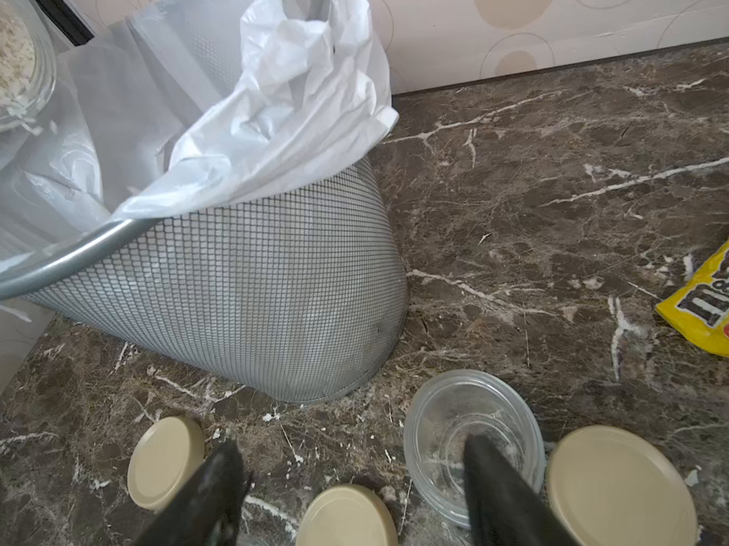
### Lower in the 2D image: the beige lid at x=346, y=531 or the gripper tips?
The beige lid at x=346, y=531.

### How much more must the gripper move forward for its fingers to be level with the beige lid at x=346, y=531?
10 cm.

